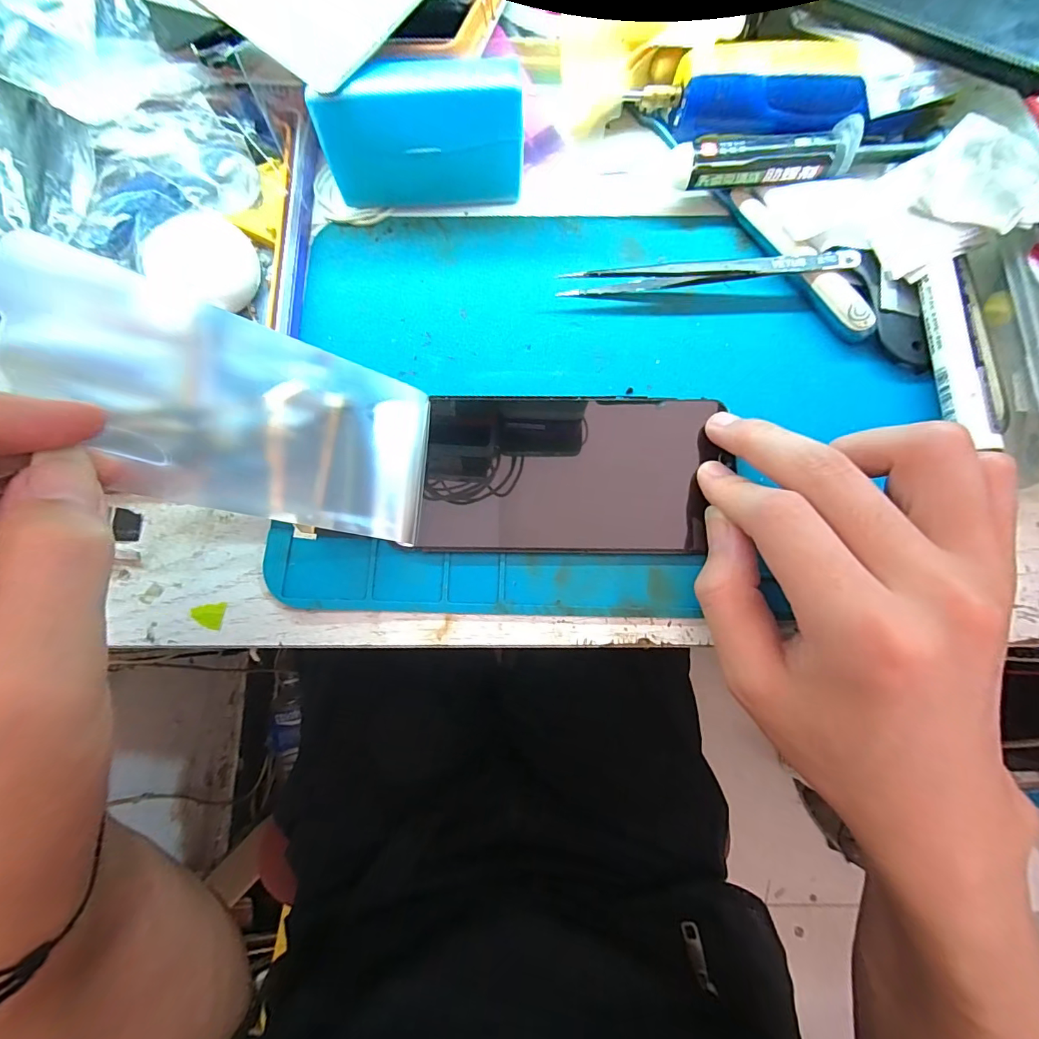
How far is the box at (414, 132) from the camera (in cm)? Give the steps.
Edges: (314, 130), (525, 131)
Physical size ≈ 9.6 cm
Size in the image = √((525 − 314)² + (131 − 130)²) = 211 px
Focal length ≈ 460 px
Depth = focal length × physical size ÷ size in the image = 460 × 9.6 ÷ 211 = 20.9 cm
